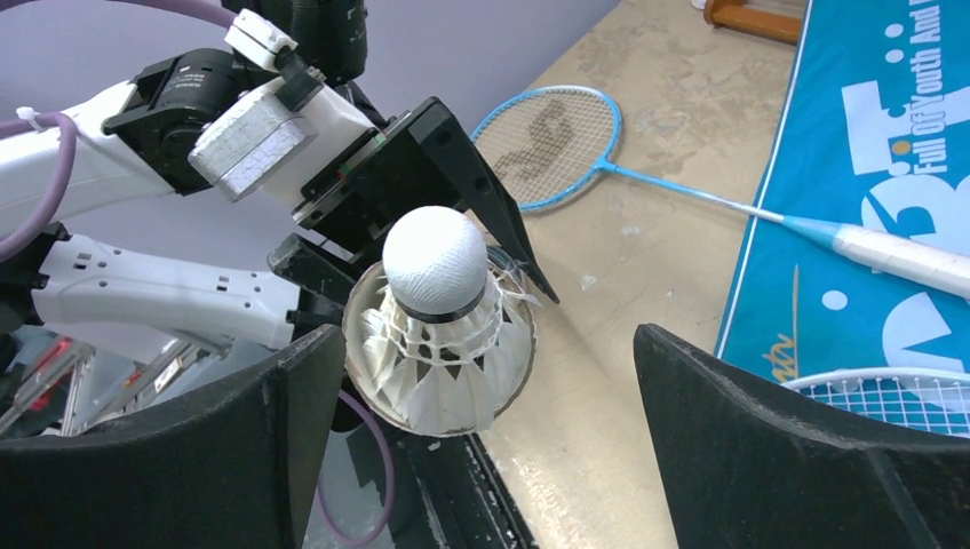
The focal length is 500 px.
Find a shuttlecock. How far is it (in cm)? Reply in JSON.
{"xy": [439, 325], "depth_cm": 12.9}
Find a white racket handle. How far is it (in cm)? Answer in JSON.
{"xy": [897, 256], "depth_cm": 34.4}
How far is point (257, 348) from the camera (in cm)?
73.9
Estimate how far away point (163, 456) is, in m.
0.068
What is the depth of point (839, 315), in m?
0.363
